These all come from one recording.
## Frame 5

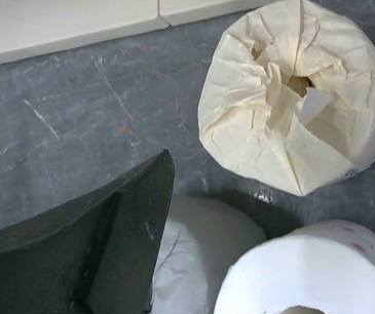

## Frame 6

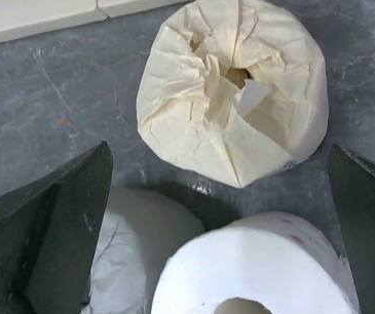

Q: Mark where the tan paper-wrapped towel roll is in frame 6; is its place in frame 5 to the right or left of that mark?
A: right
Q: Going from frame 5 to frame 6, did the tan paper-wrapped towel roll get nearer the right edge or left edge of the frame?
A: left edge
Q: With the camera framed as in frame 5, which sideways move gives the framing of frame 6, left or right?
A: right
